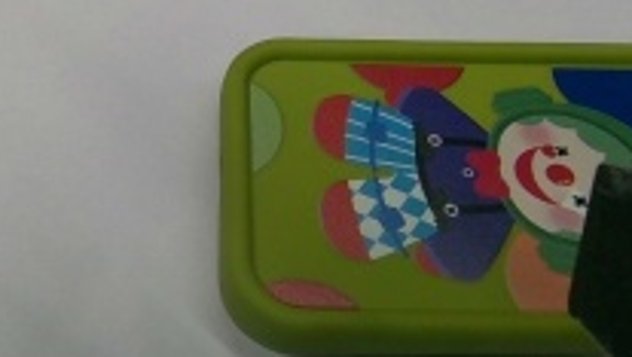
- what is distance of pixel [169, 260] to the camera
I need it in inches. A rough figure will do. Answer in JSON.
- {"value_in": 6}
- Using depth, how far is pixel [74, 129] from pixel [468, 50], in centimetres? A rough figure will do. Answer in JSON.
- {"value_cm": 10}
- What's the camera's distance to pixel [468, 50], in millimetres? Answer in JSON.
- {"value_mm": 172}
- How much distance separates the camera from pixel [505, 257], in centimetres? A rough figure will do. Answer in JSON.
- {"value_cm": 14}
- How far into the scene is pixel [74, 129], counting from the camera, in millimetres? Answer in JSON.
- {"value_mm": 157}
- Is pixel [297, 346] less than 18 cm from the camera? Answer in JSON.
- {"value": true}
